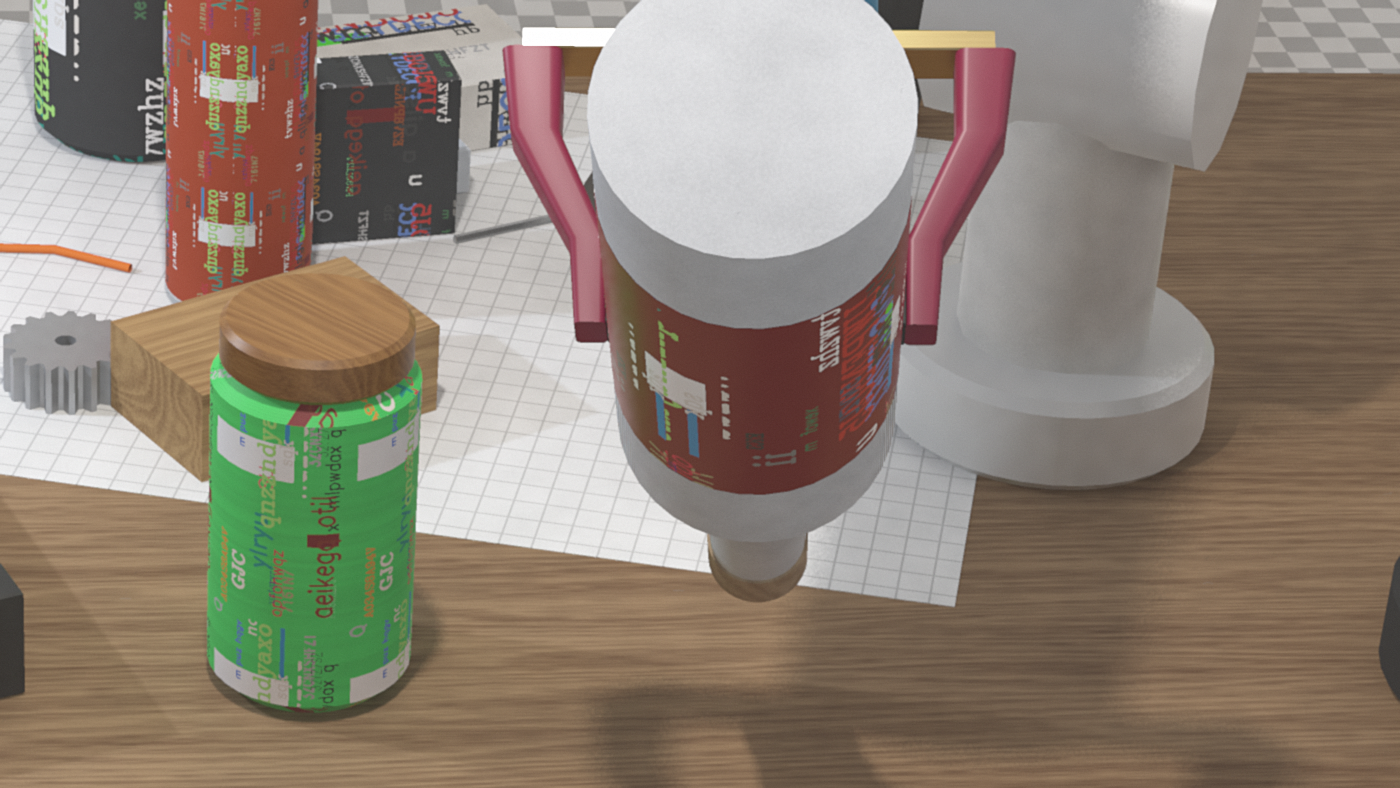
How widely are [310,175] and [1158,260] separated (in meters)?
0.305

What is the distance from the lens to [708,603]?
1286mm

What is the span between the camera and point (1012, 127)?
133.2 cm

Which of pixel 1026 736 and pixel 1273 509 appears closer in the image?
pixel 1026 736

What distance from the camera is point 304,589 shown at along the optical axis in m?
1.185

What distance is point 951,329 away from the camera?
4.553ft

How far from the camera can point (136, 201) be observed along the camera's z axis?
1.504m

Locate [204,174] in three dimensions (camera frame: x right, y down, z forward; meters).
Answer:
(-0.176, -0.078, 1.396)

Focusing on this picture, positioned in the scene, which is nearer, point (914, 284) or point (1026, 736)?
point (914, 284)

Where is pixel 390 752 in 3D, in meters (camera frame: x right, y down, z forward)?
(-0.094, 0.109, 1.200)

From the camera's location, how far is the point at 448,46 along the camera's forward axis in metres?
1.575

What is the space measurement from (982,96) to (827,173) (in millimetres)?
173

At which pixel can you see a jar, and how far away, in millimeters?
(313, 491), 1169 millimeters

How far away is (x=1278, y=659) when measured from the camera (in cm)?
128.1

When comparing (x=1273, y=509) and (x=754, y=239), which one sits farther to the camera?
(x=1273, y=509)

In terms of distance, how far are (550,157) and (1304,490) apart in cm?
41.8

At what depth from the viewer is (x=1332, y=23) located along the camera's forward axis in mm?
3293

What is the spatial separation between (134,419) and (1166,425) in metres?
0.356
